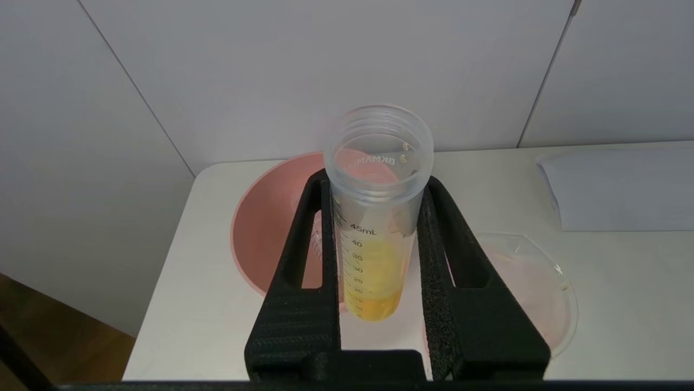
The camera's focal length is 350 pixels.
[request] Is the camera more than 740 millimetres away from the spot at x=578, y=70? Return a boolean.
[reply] false
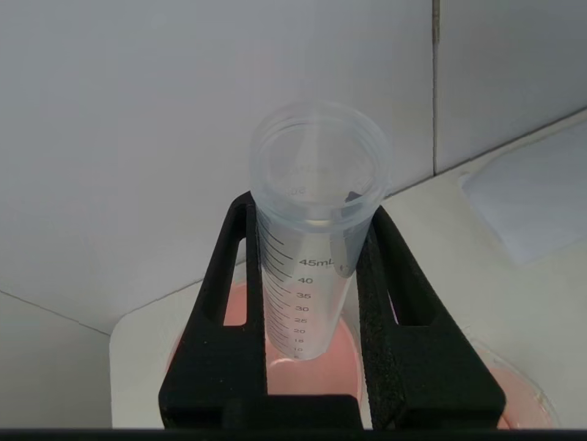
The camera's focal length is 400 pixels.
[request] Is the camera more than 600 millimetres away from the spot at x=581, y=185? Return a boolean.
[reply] false
